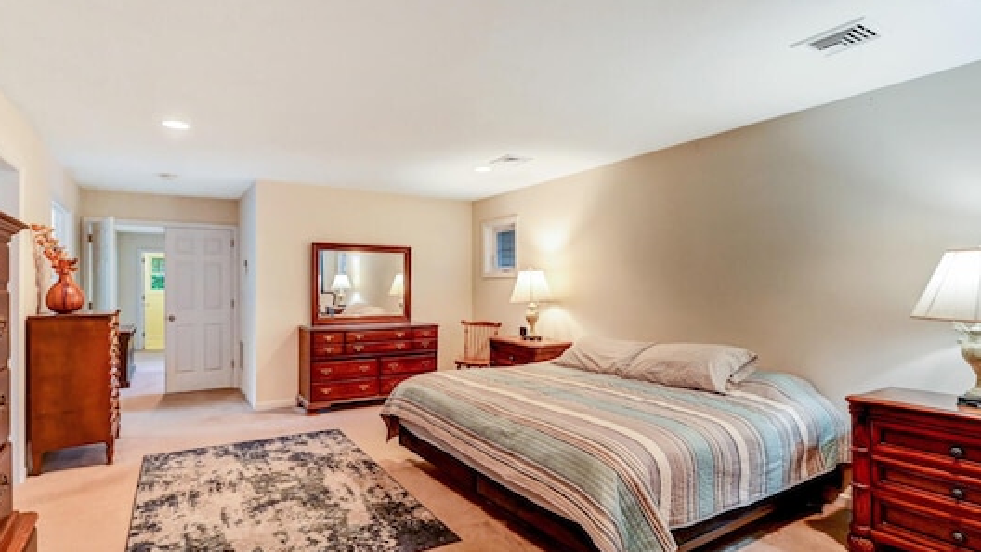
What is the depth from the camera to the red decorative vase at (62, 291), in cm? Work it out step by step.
Opposite edges: (65, 274), (65, 313)
Actual span across the line of sight: about 28.3 cm
Apparent span = 313 - 274 = 39 px
Focal length: about 490 px
Distance = focal length * actual span / apparent span = 490 * 28.3 / 39 = 355.6 cm
